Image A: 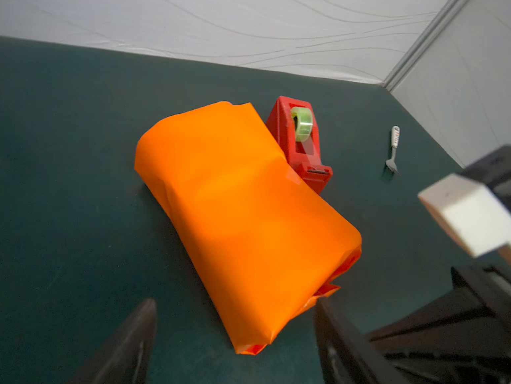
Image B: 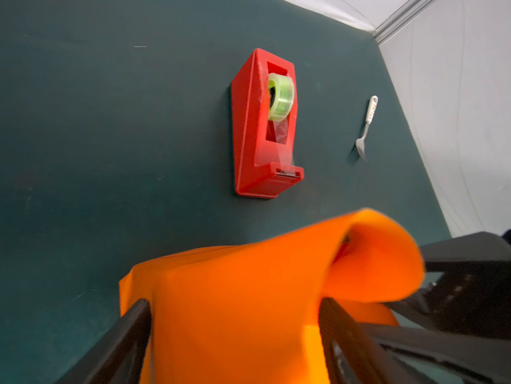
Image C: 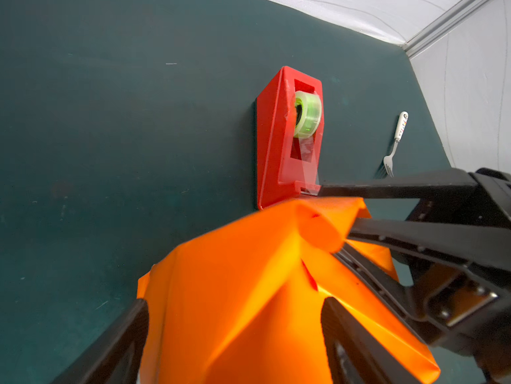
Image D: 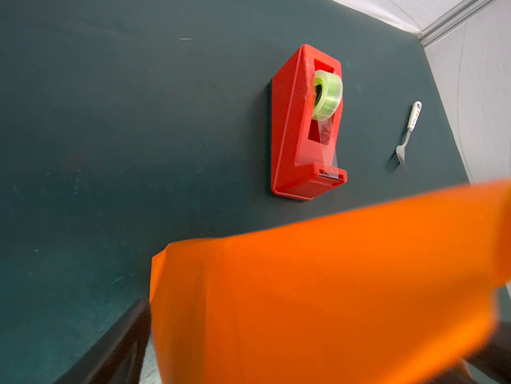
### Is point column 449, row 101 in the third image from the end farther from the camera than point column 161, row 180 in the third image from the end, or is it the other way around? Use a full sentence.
Given point column 449, row 101 in the third image from the end and point column 161, row 180 in the third image from the end, the farther one from the lens is point column 449, row 101 in the third image from the end.

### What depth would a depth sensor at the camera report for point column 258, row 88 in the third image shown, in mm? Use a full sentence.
The distance from the camera to point column 258, row 88 in the third image shown is 320 millimetres.

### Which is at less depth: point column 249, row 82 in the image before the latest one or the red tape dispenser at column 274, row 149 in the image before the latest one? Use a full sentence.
Comparing point column 249, row 82 in the image before the latest one with the red tape dispenser at column 274, row 149 in the image before the latest one, the nearer to the camera is the red tape dispenser at column 274, row 149 in the image before the latest one.

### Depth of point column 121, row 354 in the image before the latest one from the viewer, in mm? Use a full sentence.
The range from the camera to point column 121, row 354 in the image before the latest one is 73 millimetres.

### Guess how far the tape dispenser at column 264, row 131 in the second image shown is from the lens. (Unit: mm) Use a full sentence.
The tape dispenser at column 264, row 131 in the second image shown lies at roughly 244 millimetres from the camera.

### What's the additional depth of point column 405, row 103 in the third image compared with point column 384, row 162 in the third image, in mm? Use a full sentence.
Measured from the camera, point column 405, row 103 in the third image sits behind point column 384, row 162 in the third image by 100 millimetres.

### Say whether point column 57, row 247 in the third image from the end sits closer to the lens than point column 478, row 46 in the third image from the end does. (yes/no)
Yes.

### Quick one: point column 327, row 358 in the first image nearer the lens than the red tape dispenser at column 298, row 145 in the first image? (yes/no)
Yes.

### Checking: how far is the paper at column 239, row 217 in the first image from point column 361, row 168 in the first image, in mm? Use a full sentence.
The vector from the paper at column 239, row 217 in the first image to point column 361, row 168 in the first image has a length of 326 millimetres.

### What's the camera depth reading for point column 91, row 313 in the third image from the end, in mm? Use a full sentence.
From the lens, point column 91, row 313 in the third image from the end is about 170 millimetres away.

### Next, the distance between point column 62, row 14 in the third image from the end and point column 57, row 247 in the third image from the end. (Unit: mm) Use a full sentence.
distance from point column 62, row 14 in the third image from the end to point column 57, row 247 in the third image from the end is roughly 219 millimetres

